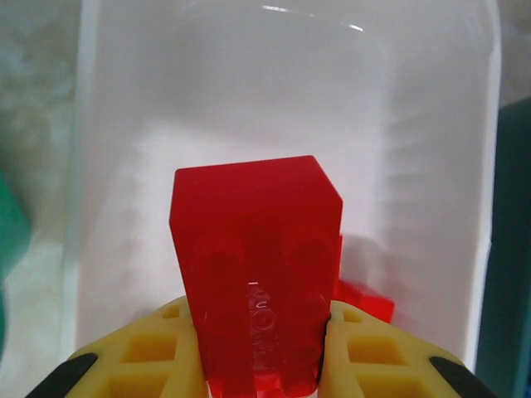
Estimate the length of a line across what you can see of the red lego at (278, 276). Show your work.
Real span ~ 3.0 cm
Edges: (183, 278), (336, 275)
Span in the image = sqrt((336 - 183)**2 + (278 - 275)**2) = 153 px
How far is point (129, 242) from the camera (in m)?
0.162
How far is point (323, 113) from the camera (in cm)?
18.9
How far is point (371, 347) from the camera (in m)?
0.066
